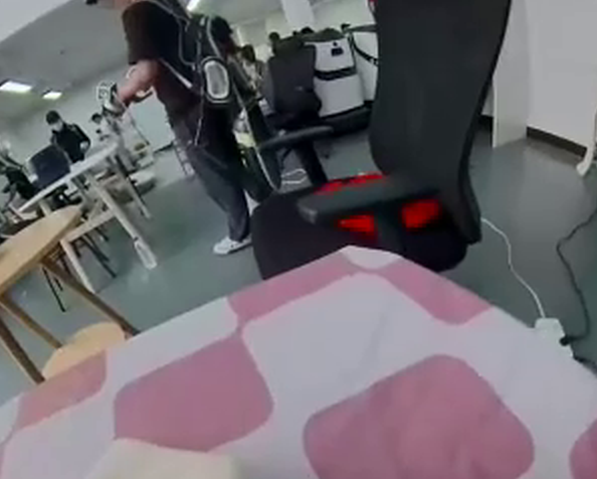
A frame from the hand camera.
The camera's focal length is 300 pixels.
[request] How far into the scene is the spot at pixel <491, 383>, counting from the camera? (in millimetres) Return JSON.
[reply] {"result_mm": 119}
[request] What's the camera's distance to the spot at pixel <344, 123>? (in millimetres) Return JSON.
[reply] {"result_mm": 3284}
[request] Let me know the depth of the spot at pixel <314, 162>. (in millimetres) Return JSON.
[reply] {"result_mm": 1067}
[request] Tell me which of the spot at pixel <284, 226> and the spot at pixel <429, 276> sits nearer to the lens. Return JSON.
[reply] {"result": "spot at pixel <429, 276>"}
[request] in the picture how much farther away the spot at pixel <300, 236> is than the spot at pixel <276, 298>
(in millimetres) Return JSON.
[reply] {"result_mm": 640}
